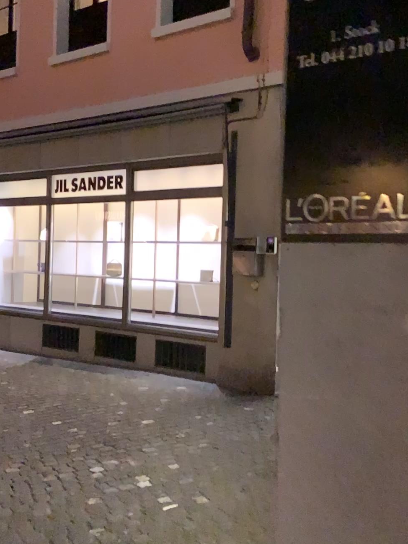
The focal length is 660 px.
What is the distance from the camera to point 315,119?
4.81 feet

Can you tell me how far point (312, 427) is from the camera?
1477 mm

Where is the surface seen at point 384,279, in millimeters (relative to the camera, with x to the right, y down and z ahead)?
(376, 17, 1369)

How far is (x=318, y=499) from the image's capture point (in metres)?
1.46

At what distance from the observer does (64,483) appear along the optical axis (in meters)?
4.01

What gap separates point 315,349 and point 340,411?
0.15m

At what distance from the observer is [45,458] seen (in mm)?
4498

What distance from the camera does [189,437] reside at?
5.01 metres

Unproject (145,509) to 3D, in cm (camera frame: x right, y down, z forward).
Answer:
(-31, 127, 360)

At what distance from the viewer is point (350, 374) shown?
1.42 m

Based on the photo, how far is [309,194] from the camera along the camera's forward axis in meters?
1.47

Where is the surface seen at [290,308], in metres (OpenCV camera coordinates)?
(0.20, 0.08, 1.51)

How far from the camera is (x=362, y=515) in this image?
4.60 feet
